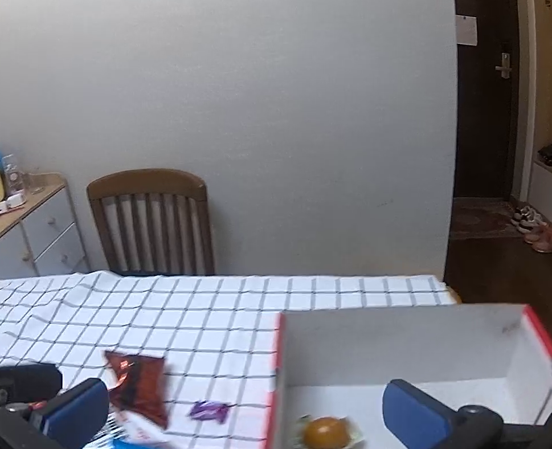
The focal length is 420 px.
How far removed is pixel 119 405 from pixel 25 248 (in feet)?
2.72

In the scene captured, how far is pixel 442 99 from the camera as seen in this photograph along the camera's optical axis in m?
1.15

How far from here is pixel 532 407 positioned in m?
0.34

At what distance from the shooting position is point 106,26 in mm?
1085

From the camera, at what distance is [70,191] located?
129.0cm

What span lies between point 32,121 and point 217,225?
0.71 meters

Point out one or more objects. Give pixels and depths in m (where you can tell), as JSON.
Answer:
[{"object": "wooden chair", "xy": [151, 221], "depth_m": 1.288}, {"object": "small purple candy", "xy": [208, 410], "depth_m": 0.410}, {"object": "brown foil pack", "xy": [139, 379], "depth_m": 0.411}, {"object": "clear wrapper", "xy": [325, 434]}]

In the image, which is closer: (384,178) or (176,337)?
(176,337)

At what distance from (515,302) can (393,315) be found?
1.68 metres

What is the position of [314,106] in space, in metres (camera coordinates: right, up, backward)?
(0.110, 0.338, -1.177)

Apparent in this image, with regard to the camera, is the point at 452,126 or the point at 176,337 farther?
the point at 452,126

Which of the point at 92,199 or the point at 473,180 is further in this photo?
the point at 473,180

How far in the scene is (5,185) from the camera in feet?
3.69

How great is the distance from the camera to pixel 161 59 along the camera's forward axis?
3.710 ft

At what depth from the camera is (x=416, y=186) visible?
4.118 ft

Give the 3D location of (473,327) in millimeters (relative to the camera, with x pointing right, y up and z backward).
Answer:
(208, -101, -400)

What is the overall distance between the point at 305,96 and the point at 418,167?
0.40m

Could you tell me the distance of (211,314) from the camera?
586mm
